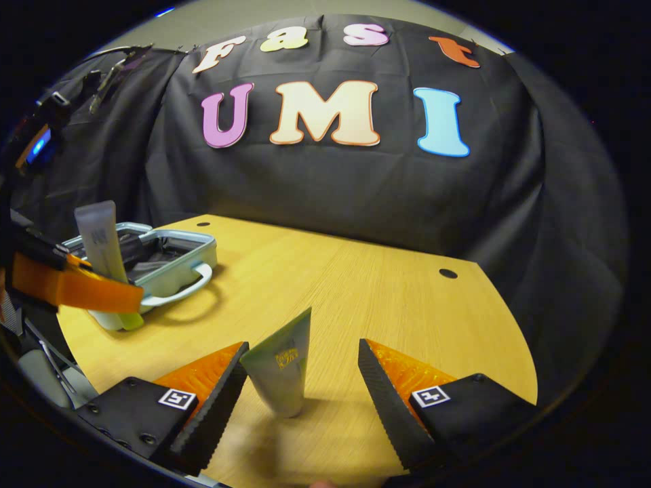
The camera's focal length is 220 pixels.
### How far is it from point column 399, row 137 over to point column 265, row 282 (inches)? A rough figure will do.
Around 24 inches, point to point.

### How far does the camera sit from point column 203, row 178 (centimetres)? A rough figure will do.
I'd say 77 centimetres.

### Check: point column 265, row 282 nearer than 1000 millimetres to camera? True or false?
true

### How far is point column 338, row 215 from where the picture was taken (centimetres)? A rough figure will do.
It's roughly 72 centimetres from the lens.

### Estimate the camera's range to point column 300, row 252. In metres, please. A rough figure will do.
Close to 0.59 metres.

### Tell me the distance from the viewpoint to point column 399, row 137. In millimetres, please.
That's 582 millimetres.

